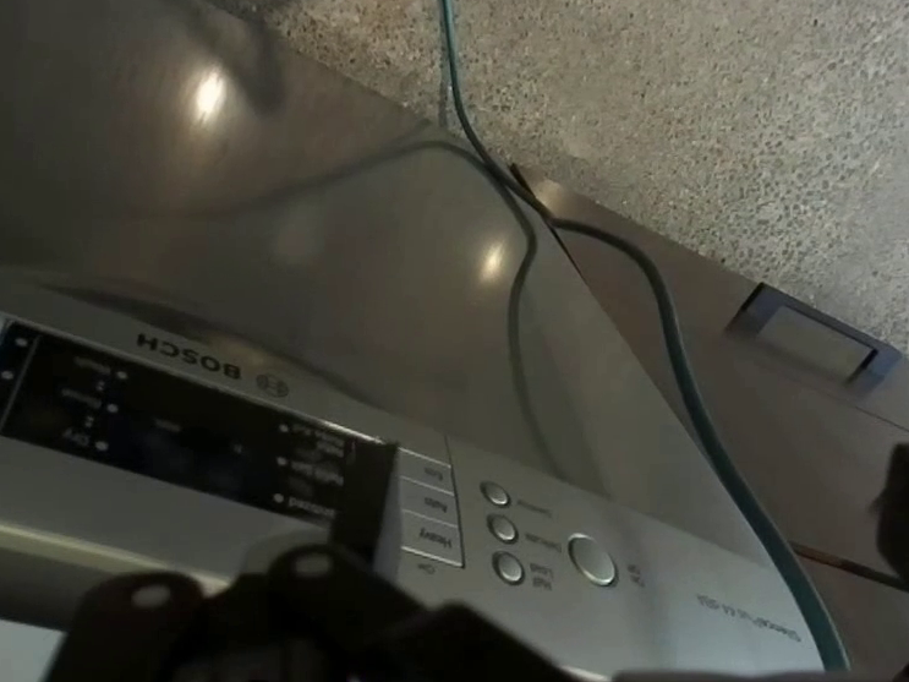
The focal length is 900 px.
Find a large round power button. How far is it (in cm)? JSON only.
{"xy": [592, 558], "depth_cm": 33.2}
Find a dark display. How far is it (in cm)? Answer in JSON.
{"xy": [159, 424], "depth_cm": 26.4}
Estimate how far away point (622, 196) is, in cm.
110.4
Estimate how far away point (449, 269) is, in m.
0.574
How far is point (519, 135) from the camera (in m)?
1.036
